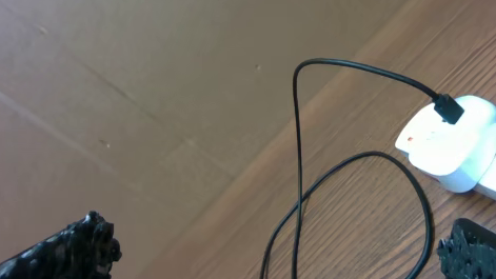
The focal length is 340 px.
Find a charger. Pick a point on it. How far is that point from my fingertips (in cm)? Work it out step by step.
Where the fingertips would meet: pixel (283, 234), depth ≈ 9.5 cm
Charger: pixel (456, 148), depth ≈ 24.3 cm
Forward = object depth − fingertip depth = 24.3 − 9.5 = 14.8 cm
Right of the fingertips ≈ 12.3 cm
Down from the fingertips ≈ -0.6 cm
Straight-line distance = √(forward² + right² + down²) = √(14.8² + 12.3² + (-0.6)²) = 19.3 cm
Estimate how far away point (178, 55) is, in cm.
59.5
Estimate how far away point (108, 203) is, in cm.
66.2
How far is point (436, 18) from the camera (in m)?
0.496
